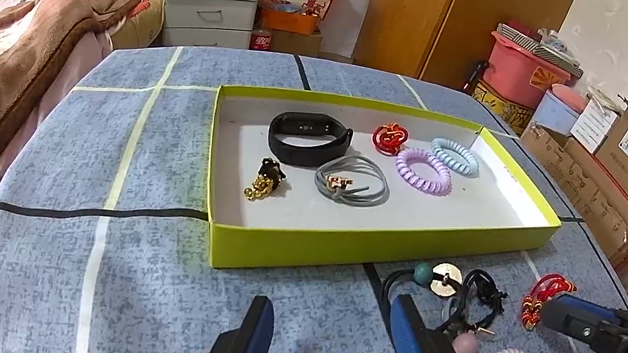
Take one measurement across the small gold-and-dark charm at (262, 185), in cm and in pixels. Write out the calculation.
Actual size ≈ 2.8 cm
Opposite edges: (255, 199), (277, 162)
Apparent size = √((277 - 255)² + (199 - 162)²) = 43 px
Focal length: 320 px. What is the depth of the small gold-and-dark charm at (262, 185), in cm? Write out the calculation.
Depth = focal length · actual size / apparent size = 320 · 2.8 / 43 = 20.8 cm
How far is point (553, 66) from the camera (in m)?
0.839
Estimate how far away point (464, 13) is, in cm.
88.1
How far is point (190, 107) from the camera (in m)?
0.250
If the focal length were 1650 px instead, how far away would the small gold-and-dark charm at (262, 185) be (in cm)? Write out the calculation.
Depth = focal length · actual size / apparent size = 1650 · 2.8 / 43 = 107.4 cm
